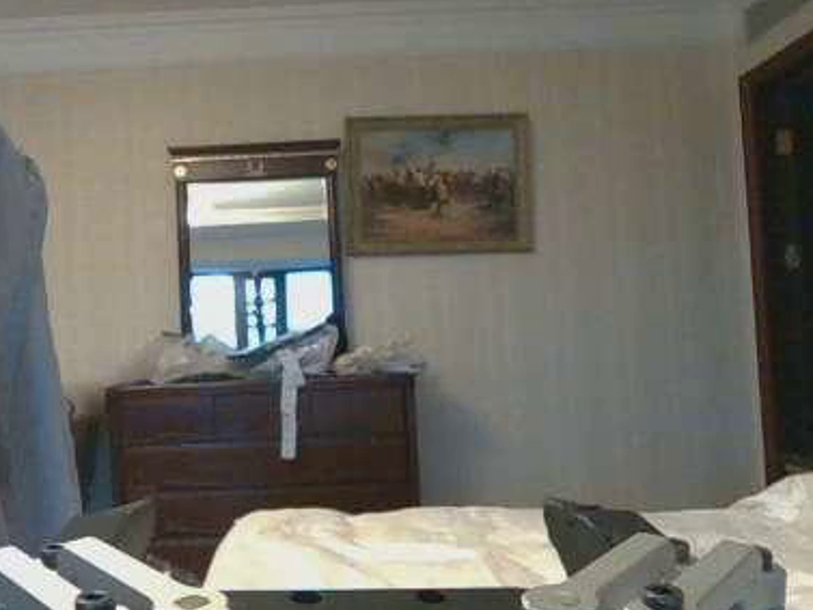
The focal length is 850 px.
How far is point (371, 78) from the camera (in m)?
3.785
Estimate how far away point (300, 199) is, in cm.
372.5
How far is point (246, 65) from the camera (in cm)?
378.5
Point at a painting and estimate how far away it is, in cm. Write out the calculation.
Pixel: (438, 182)
Endpoints: (349, 186), (532, 183)
Apparent size = √((532 - 349)² + (186 - 183)²) = 183 px
Physical size ≈ 81.2 cm
Distance = focal length · physical size / apparent size = 850 · 81.2 / 183 = 377.2 cm
